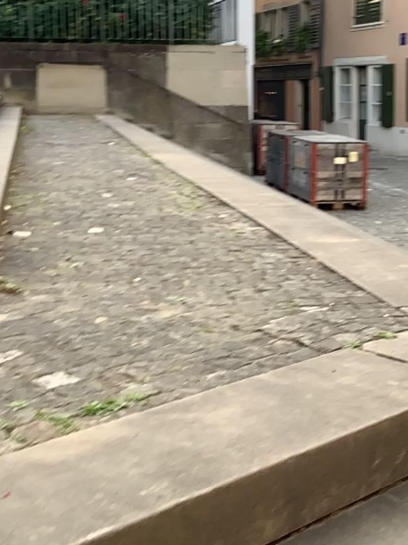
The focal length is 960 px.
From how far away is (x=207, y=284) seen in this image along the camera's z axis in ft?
9.84

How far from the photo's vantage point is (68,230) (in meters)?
3.83

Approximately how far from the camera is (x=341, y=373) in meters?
2.14

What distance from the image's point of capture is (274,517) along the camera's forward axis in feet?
5.73

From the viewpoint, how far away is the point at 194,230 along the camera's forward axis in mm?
3890

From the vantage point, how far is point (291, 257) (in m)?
3.40

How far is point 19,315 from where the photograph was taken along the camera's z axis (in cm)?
266

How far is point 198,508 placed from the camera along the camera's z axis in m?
1.61

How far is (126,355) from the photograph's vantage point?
234 cm
